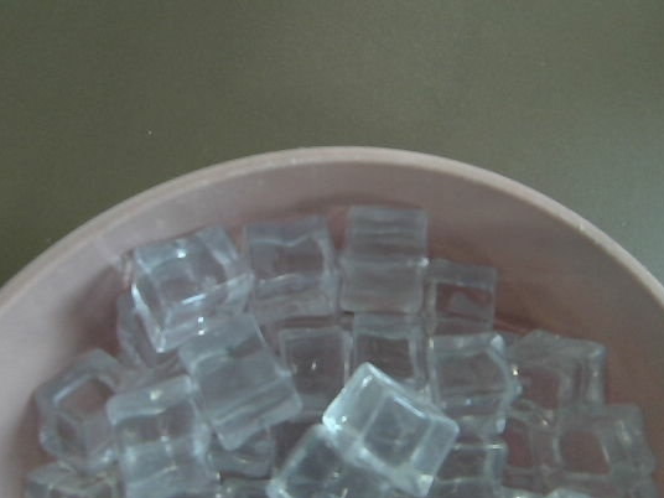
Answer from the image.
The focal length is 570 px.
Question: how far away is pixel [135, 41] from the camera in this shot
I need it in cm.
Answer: 22 centimetres

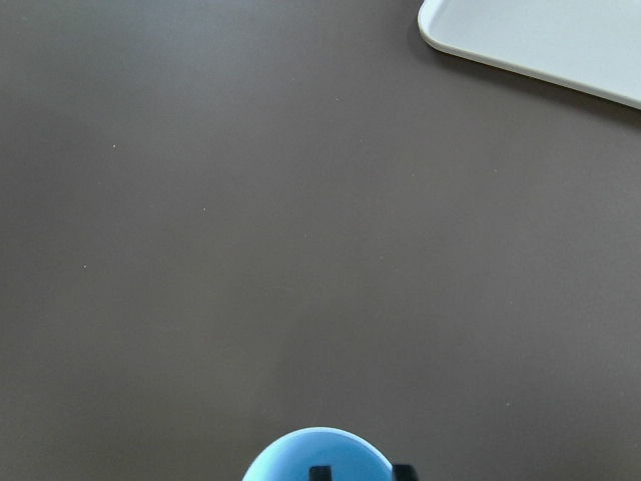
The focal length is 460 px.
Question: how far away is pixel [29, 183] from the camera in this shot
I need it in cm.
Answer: 39 centimetres

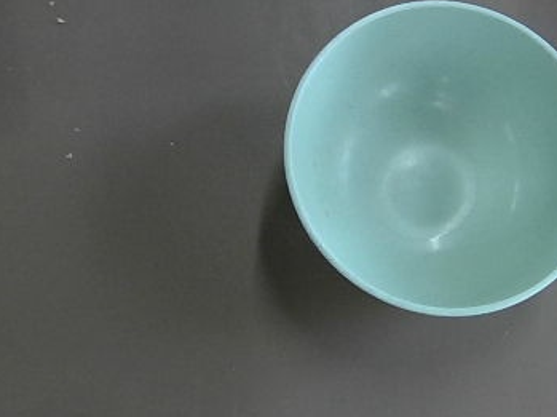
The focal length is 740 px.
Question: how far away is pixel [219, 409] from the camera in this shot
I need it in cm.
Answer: 33 centimetres

